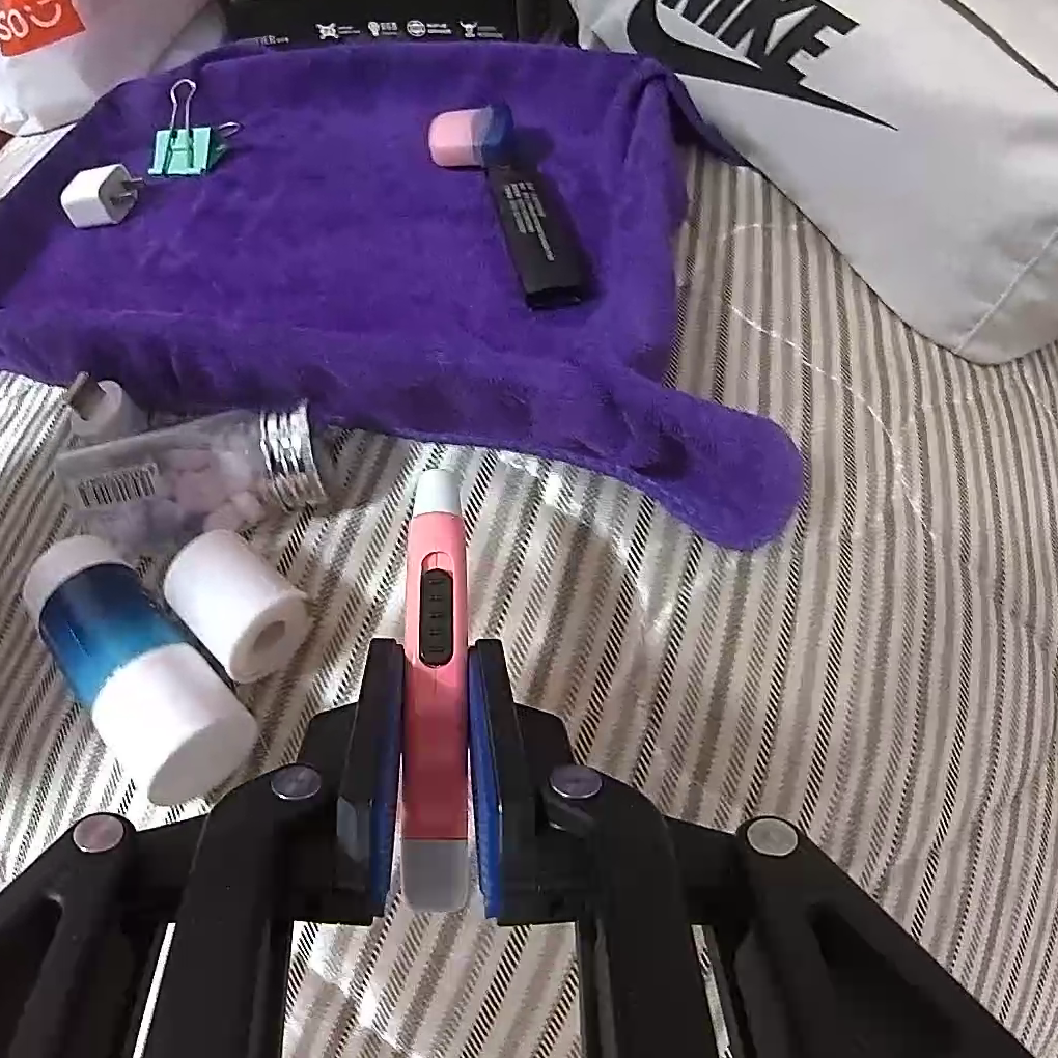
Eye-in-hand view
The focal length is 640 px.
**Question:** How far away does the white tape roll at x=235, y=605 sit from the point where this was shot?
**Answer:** 15.0 centimeters.

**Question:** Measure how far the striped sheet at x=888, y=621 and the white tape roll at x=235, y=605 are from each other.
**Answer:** 18.0 centimeters.

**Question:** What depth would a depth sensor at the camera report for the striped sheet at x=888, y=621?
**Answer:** 14.8 centimeters.

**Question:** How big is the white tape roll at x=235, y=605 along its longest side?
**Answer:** 4.2 centimeters.

